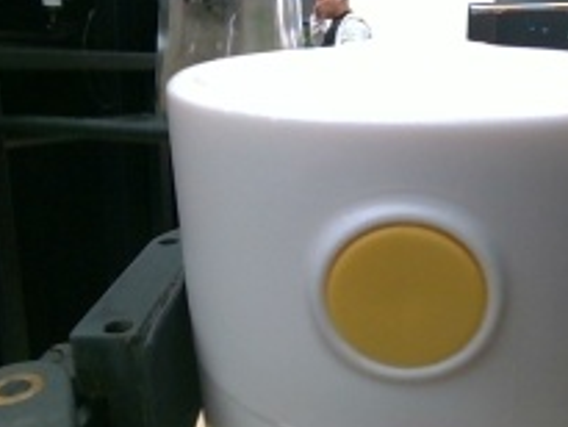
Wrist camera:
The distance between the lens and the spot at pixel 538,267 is 2.3 inches.
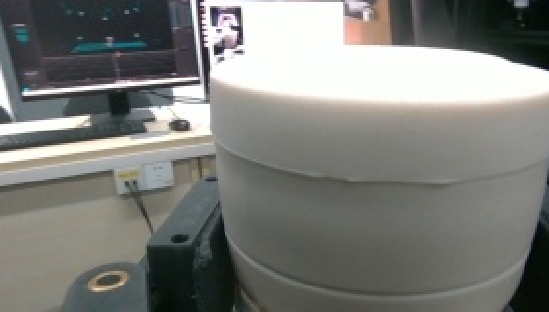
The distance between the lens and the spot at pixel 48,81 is 61.5 inches.
